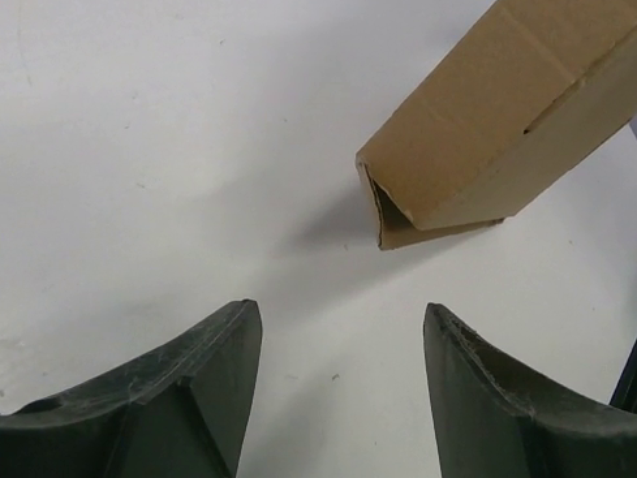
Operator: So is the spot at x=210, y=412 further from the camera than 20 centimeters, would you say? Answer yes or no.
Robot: no
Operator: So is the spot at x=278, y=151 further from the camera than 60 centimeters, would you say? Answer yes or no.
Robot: no
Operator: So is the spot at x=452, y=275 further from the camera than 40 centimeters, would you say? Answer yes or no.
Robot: no
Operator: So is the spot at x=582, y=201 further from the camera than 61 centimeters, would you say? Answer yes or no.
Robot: no
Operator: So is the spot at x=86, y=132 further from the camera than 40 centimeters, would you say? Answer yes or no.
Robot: no
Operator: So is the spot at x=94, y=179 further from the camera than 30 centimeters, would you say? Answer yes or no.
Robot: no
